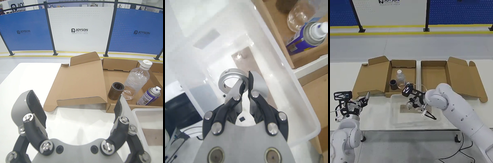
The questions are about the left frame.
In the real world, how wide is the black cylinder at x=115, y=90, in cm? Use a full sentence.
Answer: The span of the black cylinder at x=115, y=90 from edge to edge is 4.7 cm.
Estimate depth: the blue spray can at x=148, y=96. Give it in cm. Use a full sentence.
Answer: Measured from the camera, the blue spray can at x=148, y=96 is 29.3 cm away.
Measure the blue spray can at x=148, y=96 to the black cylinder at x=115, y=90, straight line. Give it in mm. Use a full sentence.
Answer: From the blue spray can at x=148, y=96 to the black cylinder at x=115, y=90 it is 116 mm.
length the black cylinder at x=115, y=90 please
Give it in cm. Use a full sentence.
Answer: The longest side of the black cylinder at x=115, y=90 is approximately 8.3 cm.
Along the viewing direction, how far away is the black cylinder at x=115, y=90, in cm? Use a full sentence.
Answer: The distance from the camera to the black cylinder at x=115, y=90 is 33.4 cm.
